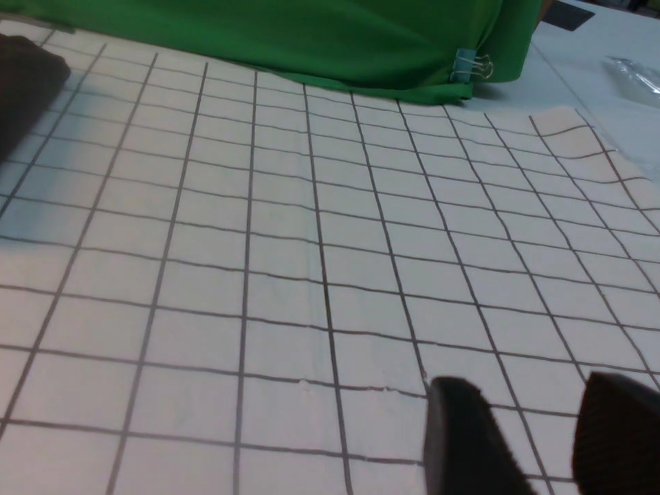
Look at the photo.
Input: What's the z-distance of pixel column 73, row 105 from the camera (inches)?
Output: 18.8
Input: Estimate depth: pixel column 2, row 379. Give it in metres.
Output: 0.266
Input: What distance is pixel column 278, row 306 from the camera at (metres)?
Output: 0.341
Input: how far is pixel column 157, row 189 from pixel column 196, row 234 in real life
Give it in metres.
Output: 0.055
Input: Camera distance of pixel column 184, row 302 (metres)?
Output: 0.329
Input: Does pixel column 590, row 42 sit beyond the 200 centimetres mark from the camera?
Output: nope
